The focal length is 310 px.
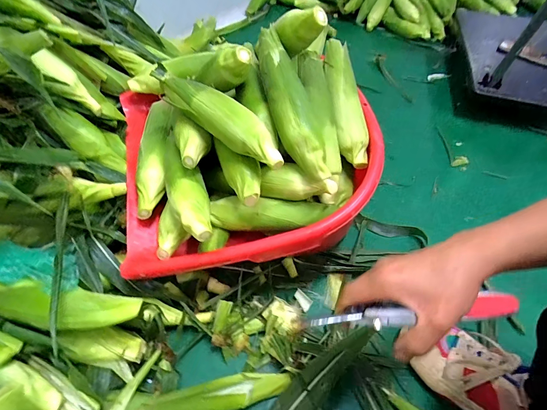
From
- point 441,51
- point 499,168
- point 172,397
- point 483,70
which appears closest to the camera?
point 172,397

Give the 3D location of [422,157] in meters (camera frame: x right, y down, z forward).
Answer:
(0.412, -0.133, 0.855)

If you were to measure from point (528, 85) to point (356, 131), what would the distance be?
2.424 ft

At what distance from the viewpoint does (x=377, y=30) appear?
1.311 meters

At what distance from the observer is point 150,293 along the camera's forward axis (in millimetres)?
508

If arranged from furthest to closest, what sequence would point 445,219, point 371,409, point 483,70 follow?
point 483,70, point 445,219, point 371,409

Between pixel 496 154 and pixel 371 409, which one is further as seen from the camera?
pixel 496 154

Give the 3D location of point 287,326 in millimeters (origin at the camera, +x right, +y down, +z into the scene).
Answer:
(23, 199, 508)

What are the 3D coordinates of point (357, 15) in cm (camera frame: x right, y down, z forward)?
(37.8, -85.9, 140.2)

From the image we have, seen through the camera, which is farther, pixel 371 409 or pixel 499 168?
pixel 499 168

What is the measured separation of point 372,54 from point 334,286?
970mm

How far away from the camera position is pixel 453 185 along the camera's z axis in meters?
0.779

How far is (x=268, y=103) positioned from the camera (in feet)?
1.546

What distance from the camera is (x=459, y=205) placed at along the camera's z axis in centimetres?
74.0

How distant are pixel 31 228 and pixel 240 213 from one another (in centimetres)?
32.1

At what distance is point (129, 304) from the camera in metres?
0.413

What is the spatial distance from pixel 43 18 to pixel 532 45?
1114 mm

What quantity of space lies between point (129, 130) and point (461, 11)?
57.52 inches

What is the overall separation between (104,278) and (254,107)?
1.191 ft

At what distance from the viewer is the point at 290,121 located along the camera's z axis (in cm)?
43.1

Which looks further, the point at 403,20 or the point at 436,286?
the point at 403,20

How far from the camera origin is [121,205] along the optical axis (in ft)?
1.821

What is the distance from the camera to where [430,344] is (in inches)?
9.99
